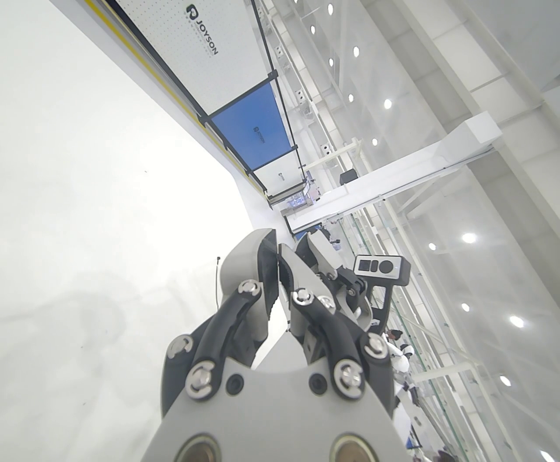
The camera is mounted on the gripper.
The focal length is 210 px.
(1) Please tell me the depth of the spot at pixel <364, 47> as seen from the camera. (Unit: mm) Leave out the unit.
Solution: 3274
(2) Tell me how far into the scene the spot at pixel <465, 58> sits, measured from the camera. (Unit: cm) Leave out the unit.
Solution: 206.4
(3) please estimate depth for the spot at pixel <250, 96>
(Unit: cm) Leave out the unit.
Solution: 178.9
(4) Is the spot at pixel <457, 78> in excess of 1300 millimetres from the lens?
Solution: yes
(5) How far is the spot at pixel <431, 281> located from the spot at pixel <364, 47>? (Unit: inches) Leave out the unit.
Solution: 179.0
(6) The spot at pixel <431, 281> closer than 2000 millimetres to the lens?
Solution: no
